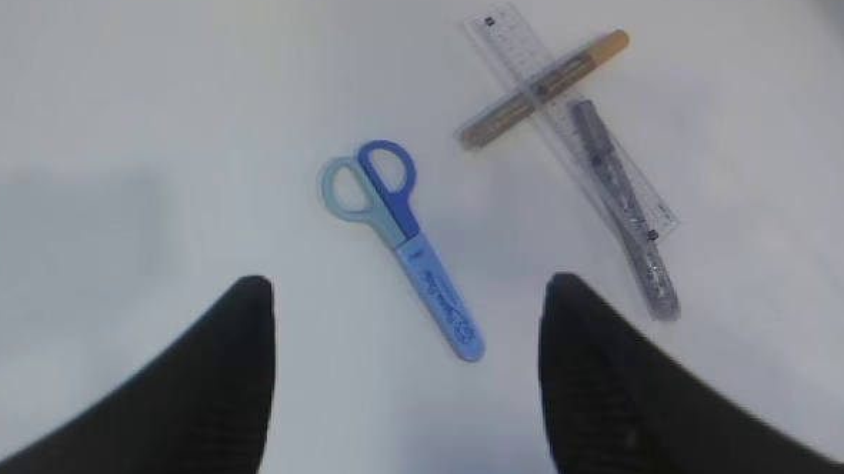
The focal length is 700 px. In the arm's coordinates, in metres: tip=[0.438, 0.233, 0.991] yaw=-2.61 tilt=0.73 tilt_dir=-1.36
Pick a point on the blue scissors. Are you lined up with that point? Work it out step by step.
Blue scissors: at (387, 212)
Going straight down, the gripper lands at: (269, 350)
Error right in the image ≈ 0.055 m
Error up in the image ≈ 0.068 m
Image right, in the arm's axes = (cos(yaw), sin(yaw)) = (cos(-2.61), sin(-2.61)) = (-0.862, -0.507)
Image up, in the arm's axes = (-sin(yaw), cos(yaw)) = (0.507, -0.862)
Move = error right * image right + error up * image up = 0.055 * (-0.862, -0.507) + 0.068 * (0.507, -0.862) = (-0.013, -0.087) m
New position = tip + move = (0.438, 0.233) + (-0.013, -0.087) = (0.425, 0.146) m
Length of the move = sqrt((-0.013)^2 + (-0.087)^2) = 0.088 m
Lined up (within 0.02 m)? 0.088 >= 0.02, so no
